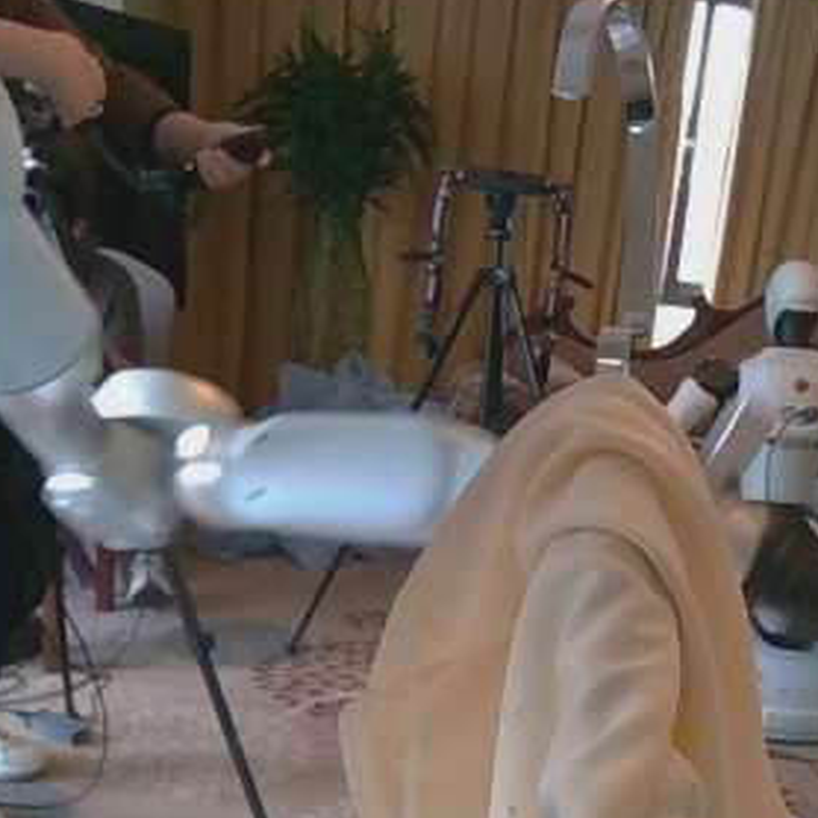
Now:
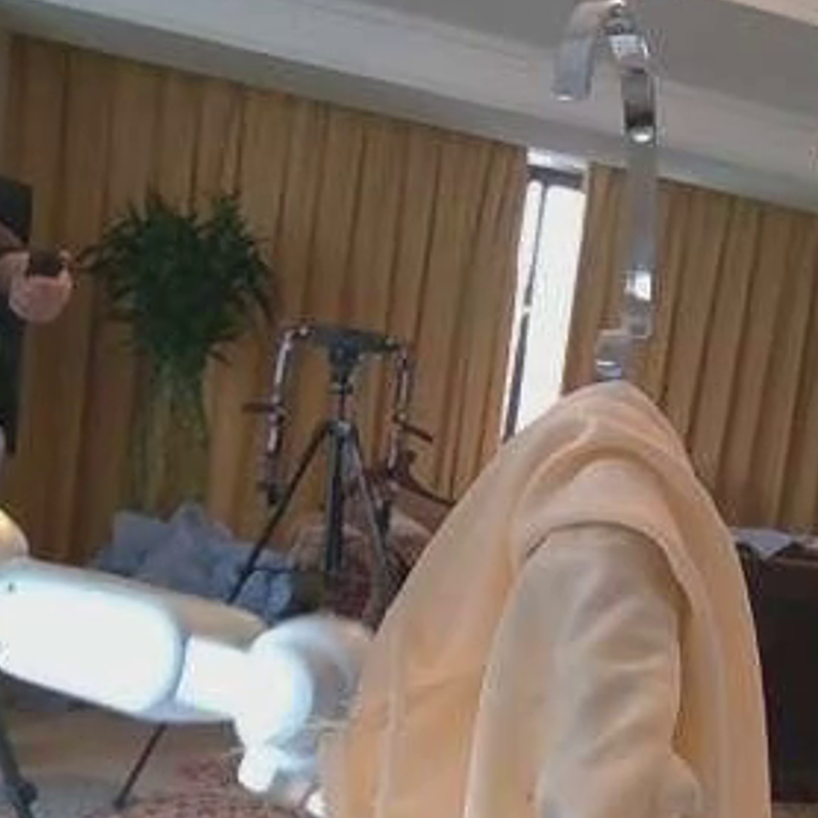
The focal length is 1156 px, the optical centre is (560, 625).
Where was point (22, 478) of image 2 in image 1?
[192, 331]
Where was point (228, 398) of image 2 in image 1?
[387, 246]
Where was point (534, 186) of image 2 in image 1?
[700, 5]
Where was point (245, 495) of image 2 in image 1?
[406, 346]
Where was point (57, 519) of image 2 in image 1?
[227, 372]
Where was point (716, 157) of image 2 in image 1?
out of view
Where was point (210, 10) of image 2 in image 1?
out of view
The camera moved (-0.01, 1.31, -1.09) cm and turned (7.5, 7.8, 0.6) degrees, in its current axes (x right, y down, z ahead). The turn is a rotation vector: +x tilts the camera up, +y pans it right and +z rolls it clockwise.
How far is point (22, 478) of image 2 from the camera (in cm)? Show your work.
In image 1: (192, 331)
Lens distortion: small
Corrected for the turn = (192, 331) rotated by (-7.5, -7.8, -0.6) degrees = (19, 481)
Disparity in x = 19 - 22 = -3 px, too small to triangulate
Depth ~ 462.3 cm
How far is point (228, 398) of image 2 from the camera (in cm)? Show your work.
In image 1: (387, 246)
Lens distortion: small
Corrected for the turn = (387, 246) rotated by (-7.5, -7.8, -0.6) degrees = (227, 402)
Disparity in y = 402 - 398 = 4 px, too small to triangulate
Depth ~ 479.1 cm
